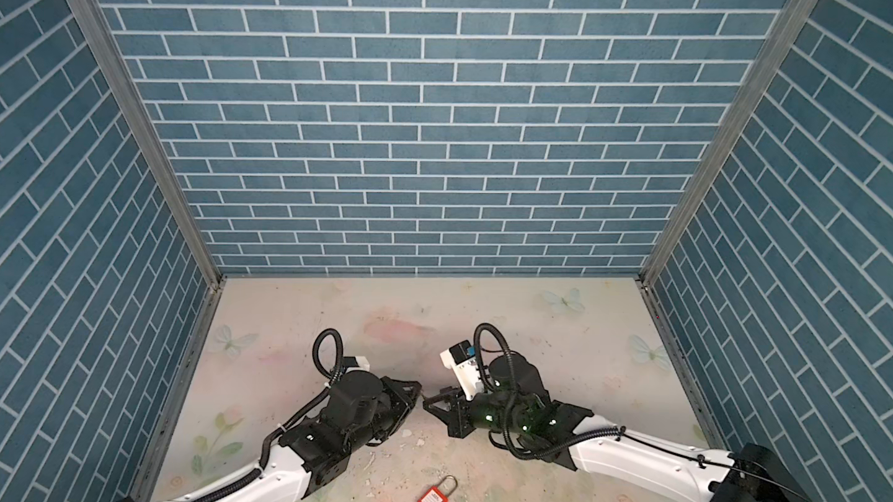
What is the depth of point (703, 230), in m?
1.056
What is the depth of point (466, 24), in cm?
79.9
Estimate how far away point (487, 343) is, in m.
1.102
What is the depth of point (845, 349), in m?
0.699
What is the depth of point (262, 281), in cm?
125.4
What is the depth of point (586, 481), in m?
0.881
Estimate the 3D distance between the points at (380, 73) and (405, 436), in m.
0.714
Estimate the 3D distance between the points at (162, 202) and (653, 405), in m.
1.188
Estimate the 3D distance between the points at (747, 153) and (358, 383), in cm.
90.5
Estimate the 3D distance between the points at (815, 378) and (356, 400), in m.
0.756
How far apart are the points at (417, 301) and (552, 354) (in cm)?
36.4
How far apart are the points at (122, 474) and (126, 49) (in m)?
0.798
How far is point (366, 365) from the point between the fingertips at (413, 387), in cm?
9.8
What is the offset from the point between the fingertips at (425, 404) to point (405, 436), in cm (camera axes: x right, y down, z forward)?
-3.8, 9.2, 13.2
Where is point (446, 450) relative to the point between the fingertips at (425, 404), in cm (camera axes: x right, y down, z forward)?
4.5, 11.5, 11.7
